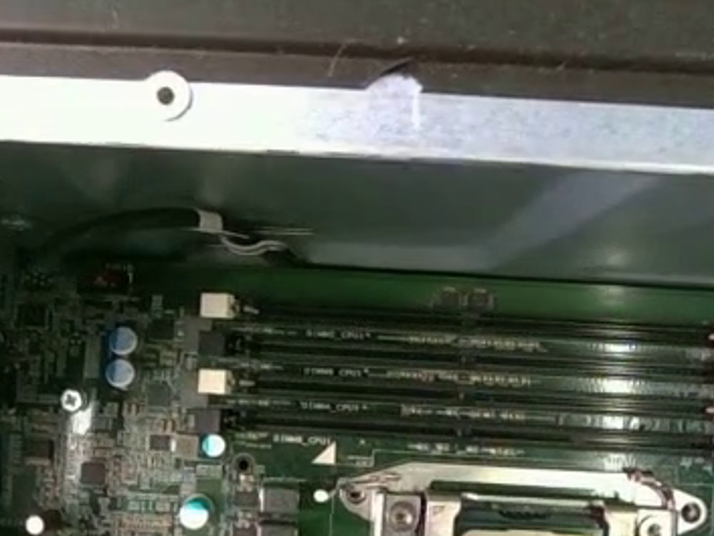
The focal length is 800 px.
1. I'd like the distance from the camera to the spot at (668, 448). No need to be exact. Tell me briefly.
Looking through the camera, the spot at (668, 448) is about 23 cm away.
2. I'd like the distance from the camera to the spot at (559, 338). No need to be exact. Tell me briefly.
Looking through the camera, the spot at (559, 338) is about 23 cm away.
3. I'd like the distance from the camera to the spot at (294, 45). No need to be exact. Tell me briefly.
Looking through the camera, the spot at (294, 45) is about 8 cm away.
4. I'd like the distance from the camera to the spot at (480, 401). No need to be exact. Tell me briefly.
Looking through the camera, the spot at (480, 401) is about 23 cm away.
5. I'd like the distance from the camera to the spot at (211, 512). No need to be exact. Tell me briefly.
Looking through the camera, the spot at (211, 512) is about 22 cm away.
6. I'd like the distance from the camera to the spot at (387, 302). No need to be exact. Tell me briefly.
Looking through the camera, the spot at (387, 302) is about 23 cm away.
